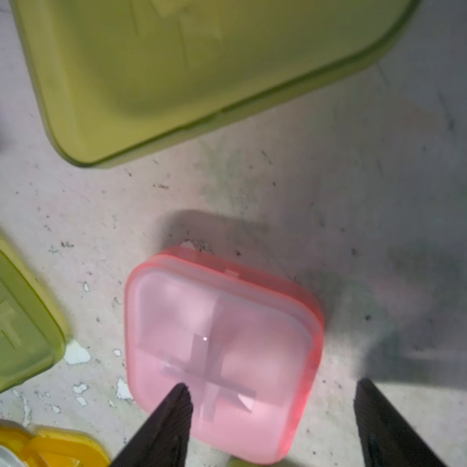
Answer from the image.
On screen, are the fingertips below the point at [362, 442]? no
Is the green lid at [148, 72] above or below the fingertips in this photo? above
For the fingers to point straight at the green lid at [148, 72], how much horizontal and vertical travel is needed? 3.7 cm left / 9.5 cm up
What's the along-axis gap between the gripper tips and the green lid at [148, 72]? 3.1 cm
